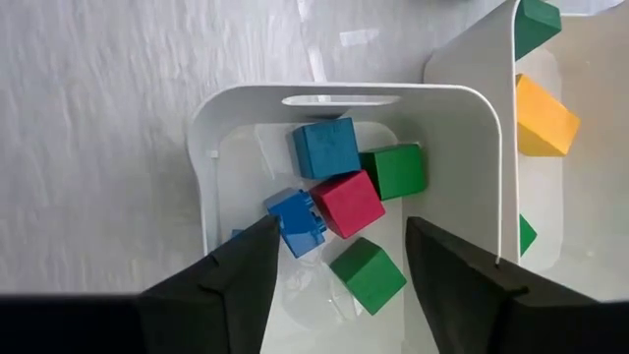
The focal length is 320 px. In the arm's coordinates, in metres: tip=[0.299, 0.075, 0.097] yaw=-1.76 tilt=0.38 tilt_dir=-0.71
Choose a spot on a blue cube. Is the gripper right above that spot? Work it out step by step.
Blue cube: at (326, 147)
Where the gripper would land: (309, 206)
Offset right in the picture ≈ 0.010 m
Offset up in the picture ≈ 0.032 m
Picture right, in the arm's axes = (cos(yaw), sin(yaw)) = (cos(-1.76), sin(-1.76)) = (-0.188, -0.982)
Picture up, in the arm's axes = (-sin(yaw), cos(yaw)) = (0.982, -0.188)
Move = offset right × picture right + offset up × picture up = 0.010 × (-0.188, -0.982) + 0.032 × (0.982, -0.188) = (0.030, -0.016) m
New position = tip + move = (0.299, 0.075) + (0.030, -0.016) = (0.329, 0.059) m
Length of the move = √(0.030² + (-0.016)²) = 0.034 m
Lined up (within 0.02 m)? 0.034 ≥ 0.02, so no
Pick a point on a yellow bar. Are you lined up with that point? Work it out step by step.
Yellow bar: at (543, 116)
Where the gripper would land: (309, 206)
Offset right in the picture ≈ 0.163 m
Offset up in the picture ≈ 0.057 m
Picture right, in the arm's axes = (cos(yaw), sin(yaw)) = (cos(-1.76), sin(-1.76)) = (-0.188, -0.982)
Picture up, in the arm's axes = (-sin(yaw), cos(yaw)) = (0.982, -0.188)
Move = offset right × picture right + offset up × picture up = 0.163 × (-0.188, -0.982) + 0.057 × (0.982, -0.188) = (0.025, -0.171) m
New position = tip + move = (0.299, 0.075) + (0.025, -0.171) = (0.324, -0.096) m
Length of the move = √(0.025² + (-0.171)²) = 0.173 m
Lined up (within 0.02 m)? 0.173 ≥ 0.02, so no
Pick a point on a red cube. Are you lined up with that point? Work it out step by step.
Red cube: at (346, 205)
Where the gripper would land: (309, 206)
Offset right in the picture ≈ 0.021 m
Offset up in the picture ≈ 0.000 m
Picture right, in the arm's axes = (cos(yaw), sin(yaw)) = (cos(-1.76), sin(-1.76)) = (-0.188, -0.982)
Picture up, in the arm's axes = (-sin(yaw), cos(yaw)) = (0.982, -0.188)
Move = offset right × picture right + offset up × picture up = 0.021 × (-0.188, -0.982) + 0.000 × (0.982, -0.188) = (-0.004, -0.021) m
New position = tip + move = (0.299, 0.075) + (-0.004, -0.021) = (0.295, 0.054) m
Length of the move = √((-0.004)² + (-0.021)²) = 0.021 m
Lined up (within 0.02 m)? 0.021 ≥ 0.02, so no
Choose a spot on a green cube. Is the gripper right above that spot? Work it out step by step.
Green cube: at (394, 171)
Where the gripper would land: (309, 206)
Offset right in the picture ≈ 0.052 m
Offset up in the picture ≈ 0.019 m
Picture right, in the arm's axes = (cos(yaw), sin(yaw)) = (cos(-1.76), sin(-1.76)) = (-0.188, -0.982)
Picture up, in the arm's axes = (-sin(yaw), cos(yaw)) = (0.982, -0.188)
Move = offset right × picture right + offset up × picture up = 0.052 × (-0.188, -0.982) + 0.019 × (0.982, -0.188) = (0.009, -0.055) m
New position = tip + move = (0.299, 0.075) + (0.009, -0.055) = (0.308, 0.020) m
Length of the move = √(0.009² + (-0.055)²) = 0.056 m
Lined up (within 0.02 m)? 0.056 ≥ 0.02, so no
